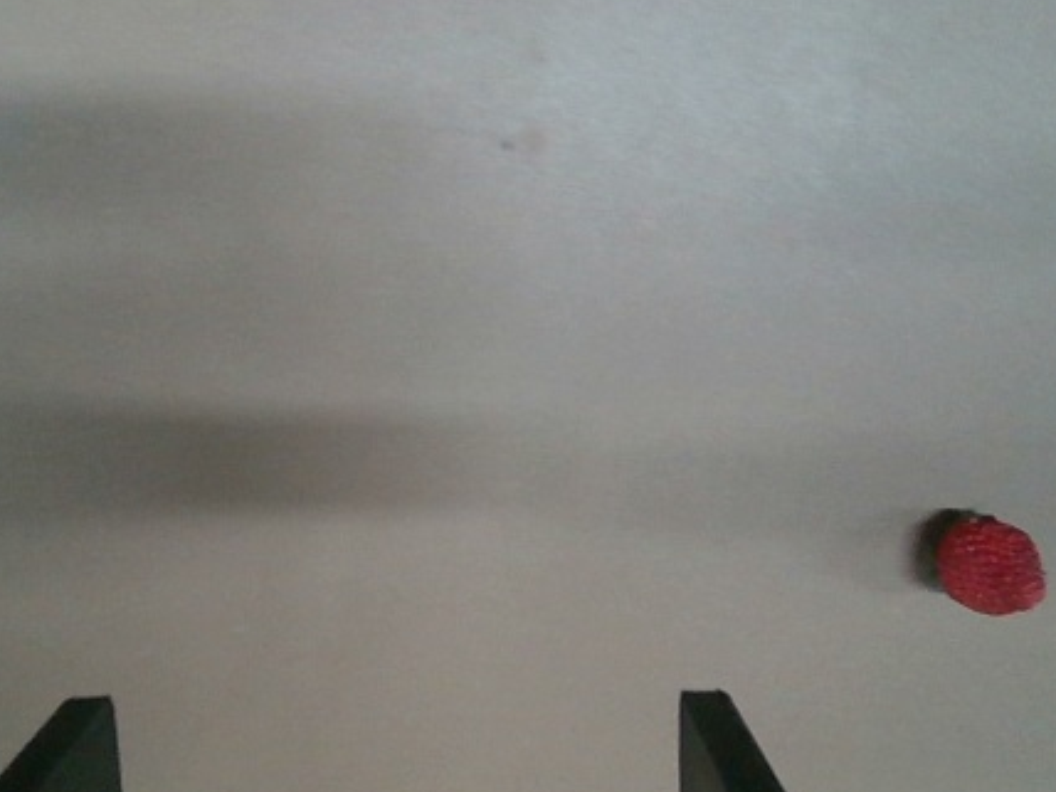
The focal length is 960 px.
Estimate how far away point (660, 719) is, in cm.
32.6
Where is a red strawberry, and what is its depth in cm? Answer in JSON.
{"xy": [985, 558], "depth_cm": 30.1}
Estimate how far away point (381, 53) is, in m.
0.263
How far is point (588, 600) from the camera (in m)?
0.312
